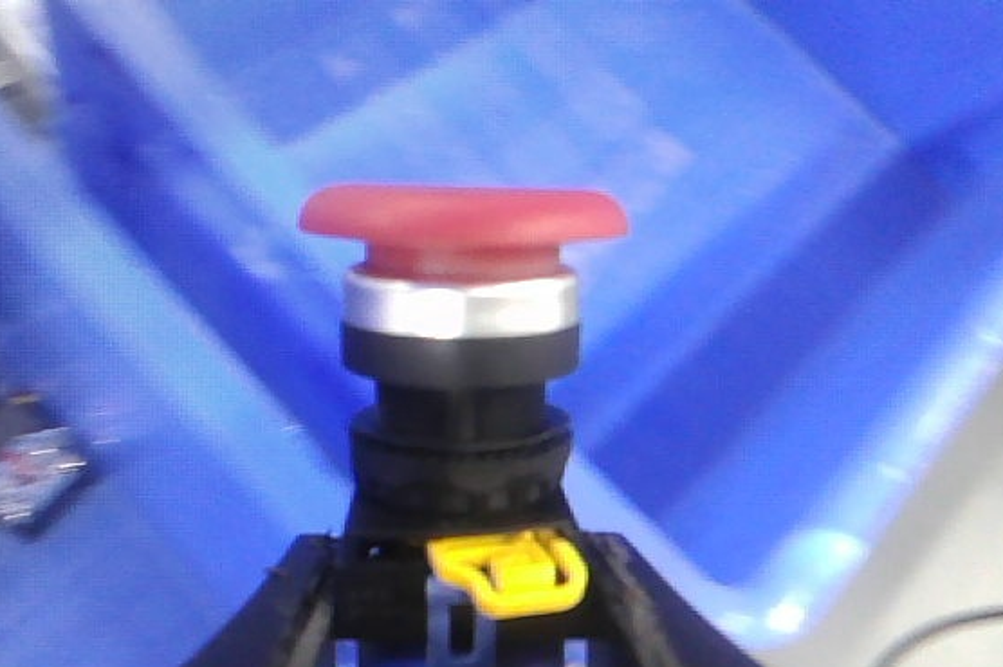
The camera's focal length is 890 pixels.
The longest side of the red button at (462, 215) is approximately 3.7 centimeters.
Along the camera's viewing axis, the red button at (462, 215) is 9.5 centimeters out.
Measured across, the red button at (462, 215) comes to 1.0 centimeters.
